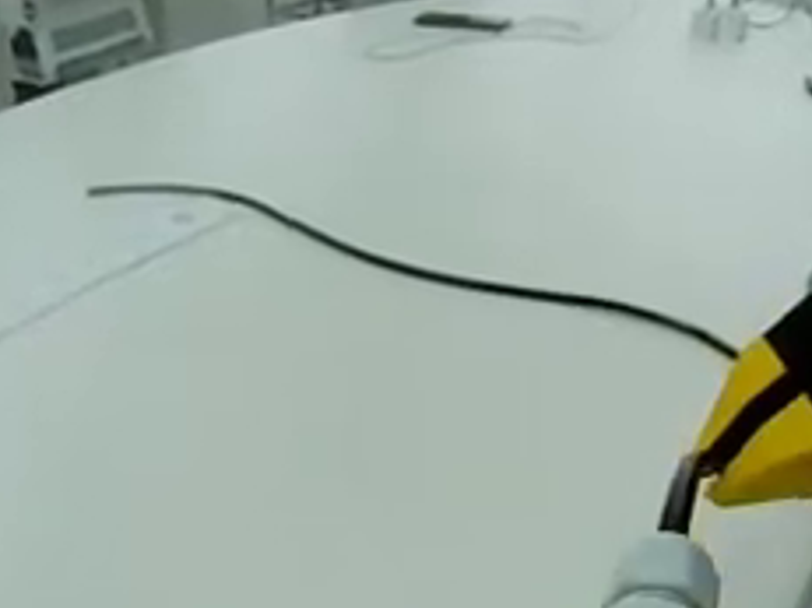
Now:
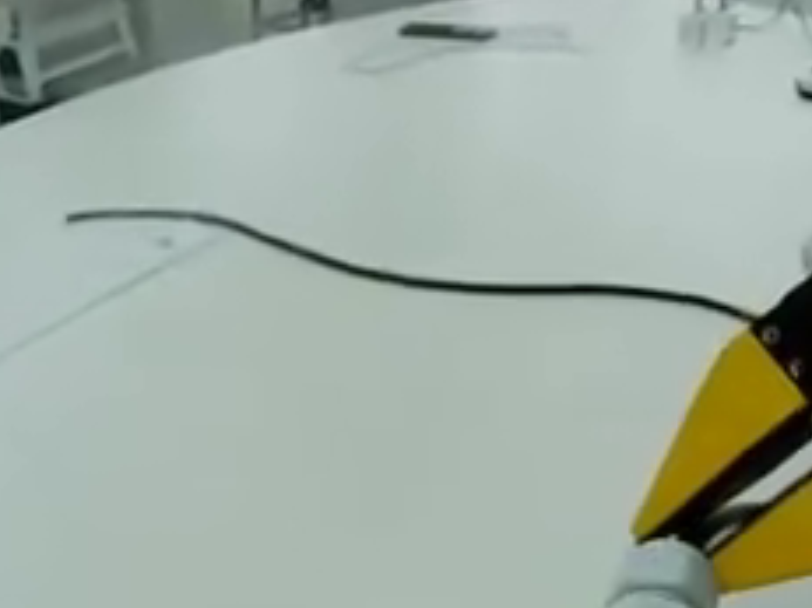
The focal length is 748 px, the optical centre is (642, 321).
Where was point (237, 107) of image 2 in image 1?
[252, 91]
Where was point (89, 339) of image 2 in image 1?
[105, 312]
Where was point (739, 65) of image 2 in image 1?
[750, 61]
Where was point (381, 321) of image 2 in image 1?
[395, 301]
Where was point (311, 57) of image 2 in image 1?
[324, 45]
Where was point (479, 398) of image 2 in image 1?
[490, 377]
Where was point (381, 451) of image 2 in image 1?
[393, 425]
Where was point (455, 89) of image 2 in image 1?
[469, 78]
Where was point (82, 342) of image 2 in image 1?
[98, 315]
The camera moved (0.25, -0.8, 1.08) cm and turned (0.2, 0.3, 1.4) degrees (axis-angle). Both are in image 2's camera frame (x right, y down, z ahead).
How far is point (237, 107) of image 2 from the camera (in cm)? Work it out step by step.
In image 1: (252, 91)
Lens distortion: too large to triangulate
Depth by eye ≈ 82.3 cm
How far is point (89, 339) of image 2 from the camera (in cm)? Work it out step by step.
In image 1: (105, 312)
Lens distortion: too large to triangulate
Depth by eye ≈ 40.9 cm
